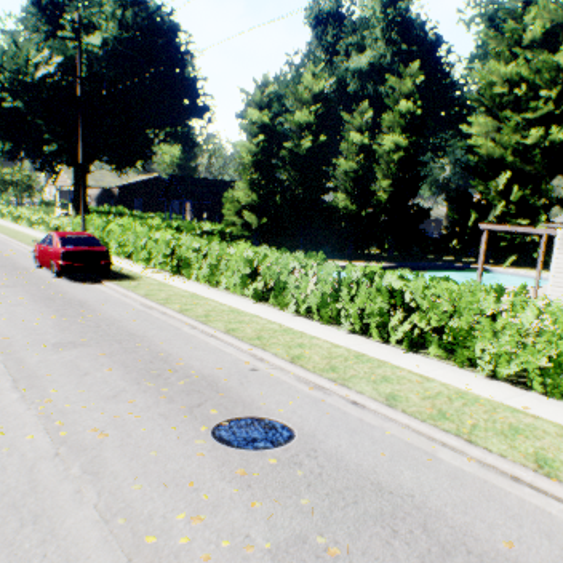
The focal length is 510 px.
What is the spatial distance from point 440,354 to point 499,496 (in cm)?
557

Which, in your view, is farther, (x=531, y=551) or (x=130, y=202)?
(x=130, y=202)

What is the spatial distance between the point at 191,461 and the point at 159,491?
729 mm

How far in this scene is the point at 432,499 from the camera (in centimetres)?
534

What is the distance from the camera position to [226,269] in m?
19.1

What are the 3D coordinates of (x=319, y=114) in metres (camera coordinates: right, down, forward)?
(3.03, -12.41, 39.89)

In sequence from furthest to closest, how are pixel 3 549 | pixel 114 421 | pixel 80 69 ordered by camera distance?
pixel 80 69 → pixel 114 421 → pixel 3 549

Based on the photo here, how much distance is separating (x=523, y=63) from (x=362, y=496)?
45.9m

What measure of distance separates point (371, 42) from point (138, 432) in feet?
157

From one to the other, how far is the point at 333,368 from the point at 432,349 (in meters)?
2.64

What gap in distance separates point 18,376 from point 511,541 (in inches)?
308

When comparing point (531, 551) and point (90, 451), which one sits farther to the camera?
point (90, 451)

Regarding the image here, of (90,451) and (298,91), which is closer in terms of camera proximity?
(90,451)

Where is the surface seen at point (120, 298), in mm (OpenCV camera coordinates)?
(-4981, 608, 16688)

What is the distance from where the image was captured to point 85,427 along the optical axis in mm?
6867

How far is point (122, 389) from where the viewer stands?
839cm

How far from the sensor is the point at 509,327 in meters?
9.36

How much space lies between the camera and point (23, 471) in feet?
18.7

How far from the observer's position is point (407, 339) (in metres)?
11.3

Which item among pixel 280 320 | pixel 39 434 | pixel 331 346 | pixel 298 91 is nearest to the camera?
pixel 39 434

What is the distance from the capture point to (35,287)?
17697 mm

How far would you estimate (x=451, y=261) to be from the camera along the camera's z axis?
46036mm

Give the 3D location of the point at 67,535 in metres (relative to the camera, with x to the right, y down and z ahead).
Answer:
(-1.90, 2.28, 4.58)
